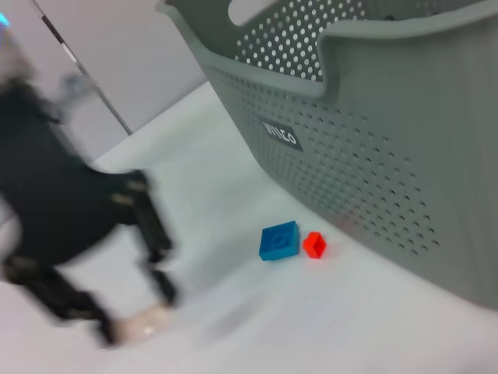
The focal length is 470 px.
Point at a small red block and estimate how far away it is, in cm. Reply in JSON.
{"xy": [315, 245], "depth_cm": 37.2}
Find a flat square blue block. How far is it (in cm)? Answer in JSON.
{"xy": [279, 241], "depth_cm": 39.7}
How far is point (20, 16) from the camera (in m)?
0.627
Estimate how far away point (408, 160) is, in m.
0.226
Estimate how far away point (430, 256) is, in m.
0.278
